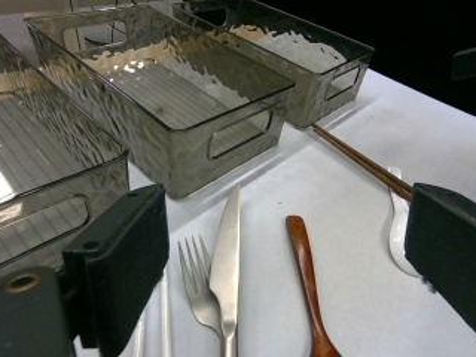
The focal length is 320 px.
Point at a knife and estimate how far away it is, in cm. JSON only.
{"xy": [225, 259], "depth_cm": 23.7}
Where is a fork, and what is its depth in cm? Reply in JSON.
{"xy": [203, 301], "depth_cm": 22.2}
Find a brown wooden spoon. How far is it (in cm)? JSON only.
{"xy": [320, 338], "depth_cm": 21.4}
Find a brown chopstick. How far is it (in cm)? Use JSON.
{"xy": [400, 188], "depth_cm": 34.1}
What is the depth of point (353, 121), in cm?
44.7
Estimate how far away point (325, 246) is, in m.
0.280
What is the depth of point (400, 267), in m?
0.274
